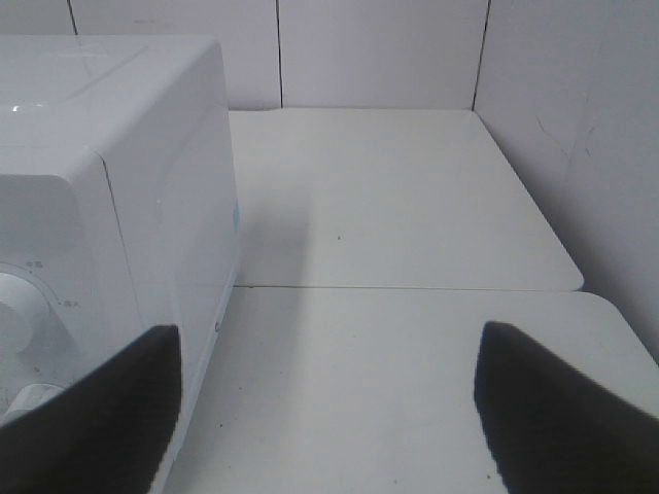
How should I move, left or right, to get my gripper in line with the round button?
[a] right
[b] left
b
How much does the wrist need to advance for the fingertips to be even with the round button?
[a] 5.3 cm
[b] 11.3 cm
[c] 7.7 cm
b
